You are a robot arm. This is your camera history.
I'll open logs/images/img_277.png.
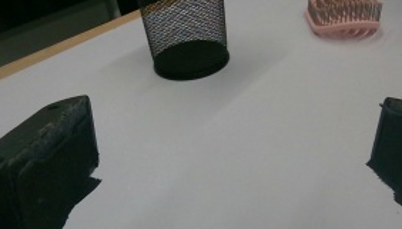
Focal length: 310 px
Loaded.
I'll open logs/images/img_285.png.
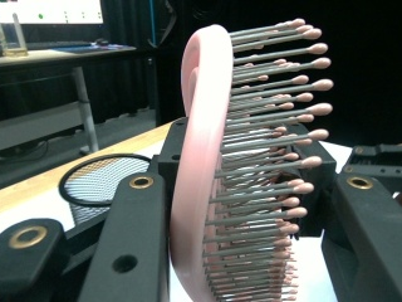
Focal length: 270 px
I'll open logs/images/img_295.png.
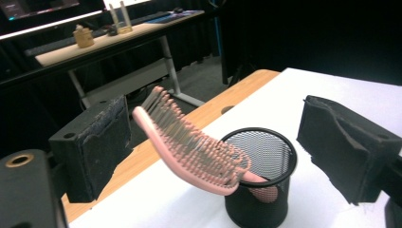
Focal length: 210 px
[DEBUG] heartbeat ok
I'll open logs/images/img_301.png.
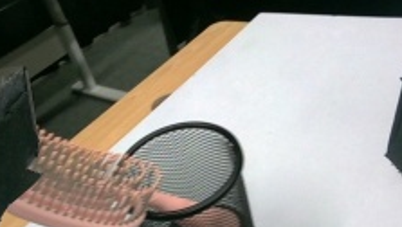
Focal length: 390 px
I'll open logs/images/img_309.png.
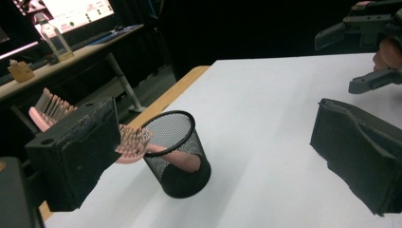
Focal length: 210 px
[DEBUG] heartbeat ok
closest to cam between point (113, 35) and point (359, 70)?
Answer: Point (359, 70)
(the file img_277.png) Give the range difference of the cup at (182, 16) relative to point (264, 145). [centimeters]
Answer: Approximately 5.8 centimeters
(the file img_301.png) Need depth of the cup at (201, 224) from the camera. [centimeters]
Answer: Approximately 24.4 centimeters
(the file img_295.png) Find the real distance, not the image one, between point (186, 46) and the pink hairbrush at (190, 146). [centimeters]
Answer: Approximately 244.1 centimeters
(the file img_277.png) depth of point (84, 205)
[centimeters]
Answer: Approximately 19.9 centimeters
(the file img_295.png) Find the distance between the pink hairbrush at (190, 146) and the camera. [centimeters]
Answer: Approximately 13.6 centimeters
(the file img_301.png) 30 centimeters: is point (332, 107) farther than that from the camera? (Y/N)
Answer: Y
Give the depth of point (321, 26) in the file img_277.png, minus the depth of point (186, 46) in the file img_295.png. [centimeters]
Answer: -207.1 centimeters
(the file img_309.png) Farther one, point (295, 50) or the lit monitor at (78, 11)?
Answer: The lit monitor at (78, 11)
